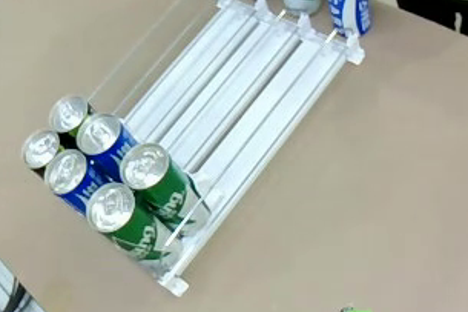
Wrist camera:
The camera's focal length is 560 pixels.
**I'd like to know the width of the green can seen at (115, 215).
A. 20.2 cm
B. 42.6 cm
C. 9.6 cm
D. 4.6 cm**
D. 4.6 cm

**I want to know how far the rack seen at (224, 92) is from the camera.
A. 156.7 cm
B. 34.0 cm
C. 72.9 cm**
C. 72.9 cm

